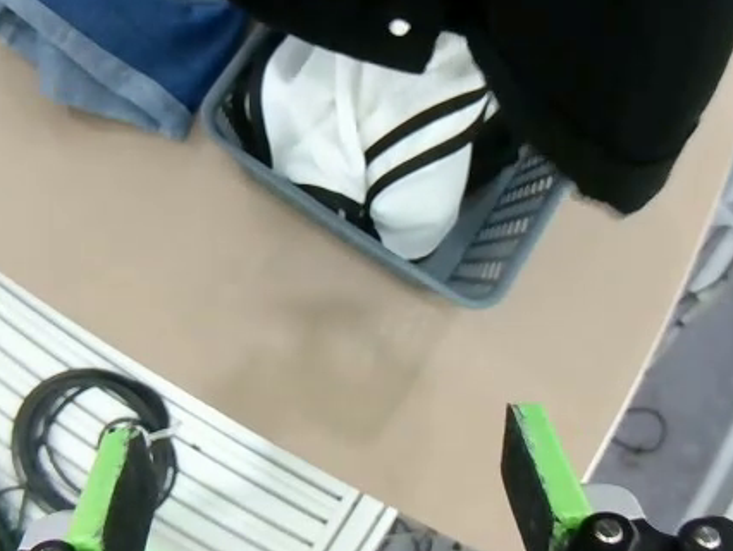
1. depth from camera for the spot at pixel [616, 255]
Measure in cm. Roughly is fine. Format: JSON
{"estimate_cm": 53}
2. Checking: how far is the spot at pixel [523, 250] from the spot at pixel [405, 212], in cm? Roughly is fine. Format: JSON
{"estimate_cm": 8}
3. The spot at pixel [319, 522] closer than the spot at pixel [505, 355]? Format: JSON
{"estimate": false}
